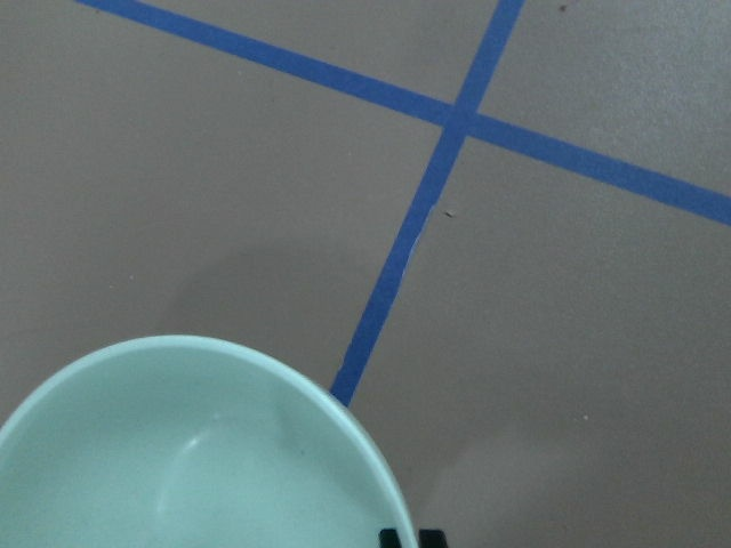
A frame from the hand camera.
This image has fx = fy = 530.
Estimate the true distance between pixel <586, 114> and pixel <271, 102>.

About 13.6 centimetres, straight-line.

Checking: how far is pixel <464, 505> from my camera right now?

The depth is 20.6 centimetres.

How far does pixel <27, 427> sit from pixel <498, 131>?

Just about 20.8 centimetres.

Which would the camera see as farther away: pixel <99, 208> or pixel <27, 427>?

Pixel <99, 208>, by depth.

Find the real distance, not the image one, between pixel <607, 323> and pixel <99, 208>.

approx 23.3 centimetres

